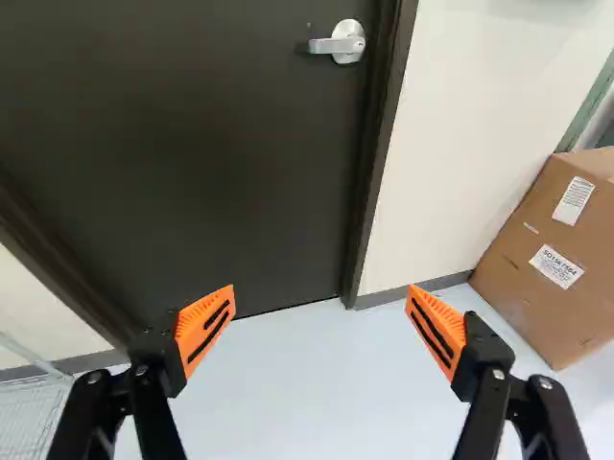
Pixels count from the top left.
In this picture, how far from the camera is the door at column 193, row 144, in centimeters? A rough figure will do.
55
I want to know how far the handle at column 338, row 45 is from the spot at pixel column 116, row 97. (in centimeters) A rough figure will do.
47
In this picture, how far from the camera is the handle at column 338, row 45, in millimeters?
460
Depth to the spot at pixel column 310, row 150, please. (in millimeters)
638
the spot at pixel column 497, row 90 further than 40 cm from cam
Yes.
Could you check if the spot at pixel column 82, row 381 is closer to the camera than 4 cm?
No.
